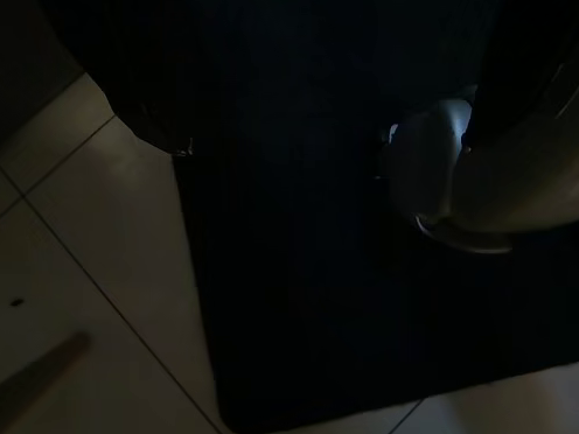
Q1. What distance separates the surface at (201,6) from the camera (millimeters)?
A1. 689 mm

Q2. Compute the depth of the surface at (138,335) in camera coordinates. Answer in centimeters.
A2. 63.7 cm

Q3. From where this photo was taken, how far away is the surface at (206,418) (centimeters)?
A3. 61.6 cm

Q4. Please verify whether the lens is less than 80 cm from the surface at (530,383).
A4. yes

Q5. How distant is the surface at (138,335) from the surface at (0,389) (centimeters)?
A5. 17.9 cm

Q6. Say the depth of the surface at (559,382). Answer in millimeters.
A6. 584 mm

